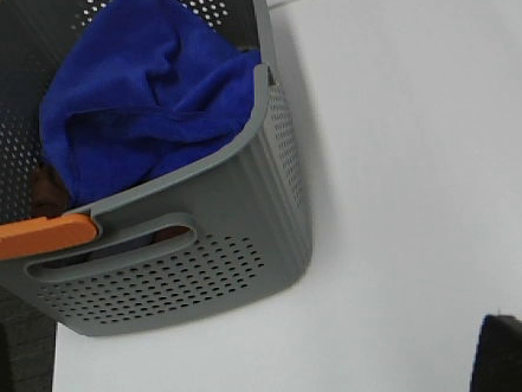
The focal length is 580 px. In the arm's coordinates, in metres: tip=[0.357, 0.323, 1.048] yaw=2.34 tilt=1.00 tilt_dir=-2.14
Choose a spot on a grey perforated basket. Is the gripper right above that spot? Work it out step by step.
Grey perforated basket: at (186, 269)
Going straight down, the gripper lands: below the picture
Error right in the picture ≈ -0.116 m
Error up in the picture ≈ 0.155 m
Picture right, in the arm's axes = (cos(yaw), sin(yaw)) = (cos(2.34), sin(2.34)) = (-0.696, 0.718)
Picture up, in the arm's axes = (-sin(yaw), cos(yaw)) = (-0.718, -0.696)
Move = error right × picture right + error up × picture up = -0.116 × (-0.696, 0.718) + 0.155 × (-0.718, -0.696) = (-0.031, -0.191) m
Target = tip + move = (0.357, 0.323) + (-0.031, -0.191) = (0.326, 0.132) m
Length of the move = √((-0.031)² + (-0.191)²) = 0.193 m
Lined up (within 0.02 m)? 0.193 ≥ 0.02, so no
